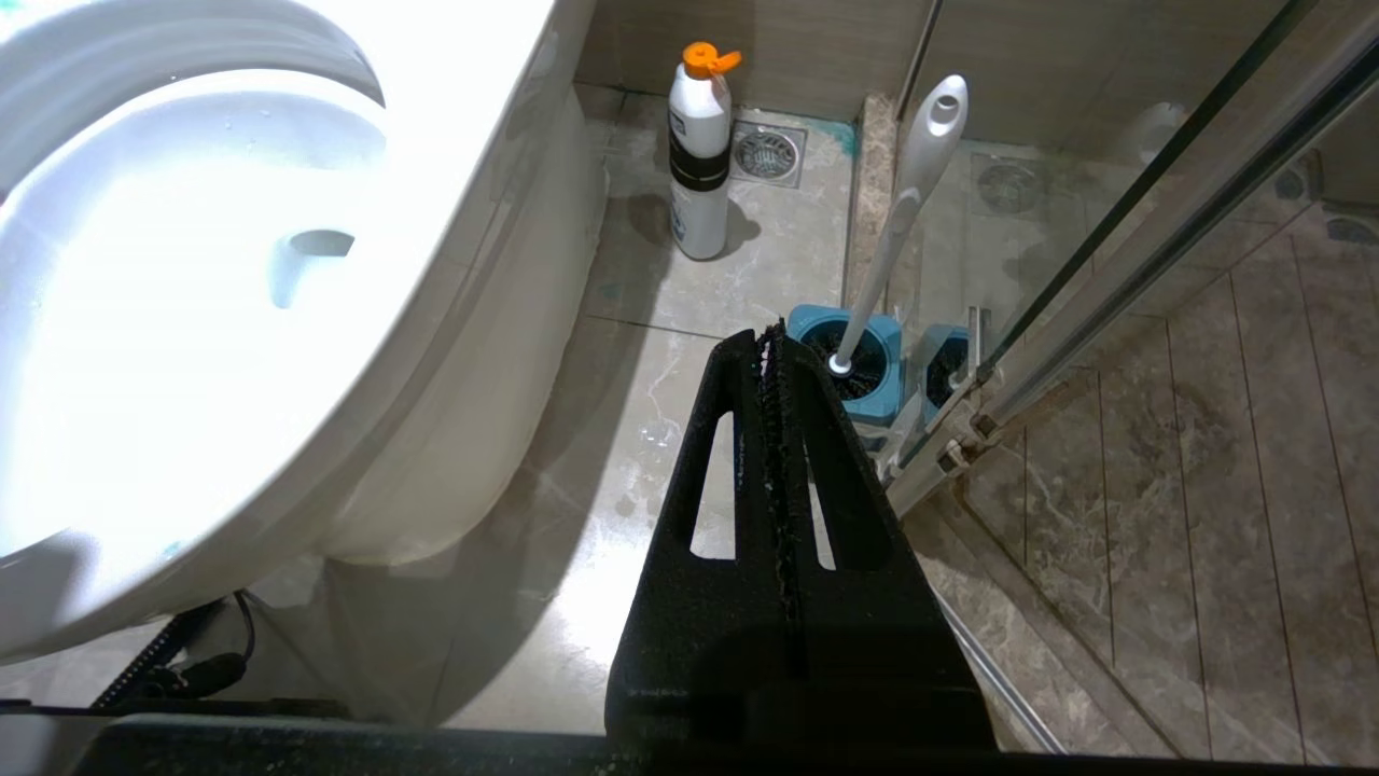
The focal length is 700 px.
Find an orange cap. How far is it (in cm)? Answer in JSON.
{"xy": [706, 66], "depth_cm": 64.1}
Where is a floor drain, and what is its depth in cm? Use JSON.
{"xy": [768, 147], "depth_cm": 94.4}
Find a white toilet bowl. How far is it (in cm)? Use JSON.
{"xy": [304, 174], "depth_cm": 55.8}
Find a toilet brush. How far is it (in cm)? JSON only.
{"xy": [854, 346], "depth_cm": 59.3}
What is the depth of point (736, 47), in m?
0.89
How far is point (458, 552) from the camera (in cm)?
71.9
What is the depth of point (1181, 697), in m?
0.61
